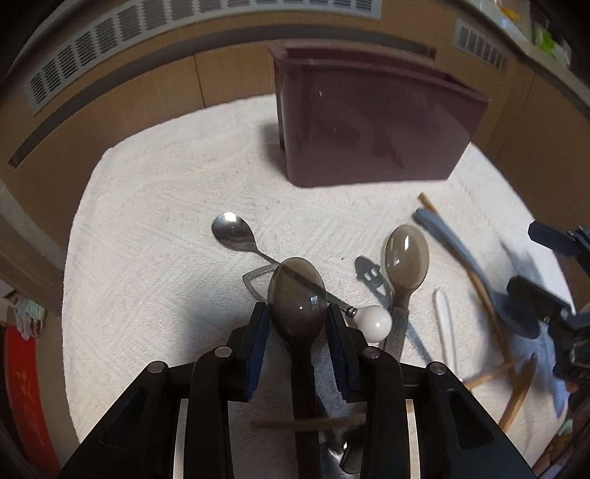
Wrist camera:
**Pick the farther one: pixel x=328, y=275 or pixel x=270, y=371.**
pixel x=328, y=275

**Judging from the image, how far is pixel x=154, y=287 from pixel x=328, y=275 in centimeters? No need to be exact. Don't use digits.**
twelve centimetres

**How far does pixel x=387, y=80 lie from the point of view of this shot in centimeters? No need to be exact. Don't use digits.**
ten centimetres

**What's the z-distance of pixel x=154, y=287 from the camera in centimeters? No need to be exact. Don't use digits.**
fourteen centimetres

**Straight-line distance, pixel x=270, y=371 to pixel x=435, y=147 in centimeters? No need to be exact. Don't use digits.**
twenty-one centimetres

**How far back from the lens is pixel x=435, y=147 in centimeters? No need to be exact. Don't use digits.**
fifteen centimetres

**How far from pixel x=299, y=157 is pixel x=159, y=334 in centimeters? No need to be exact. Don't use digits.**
sixteen centimetres

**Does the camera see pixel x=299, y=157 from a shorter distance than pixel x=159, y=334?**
nope

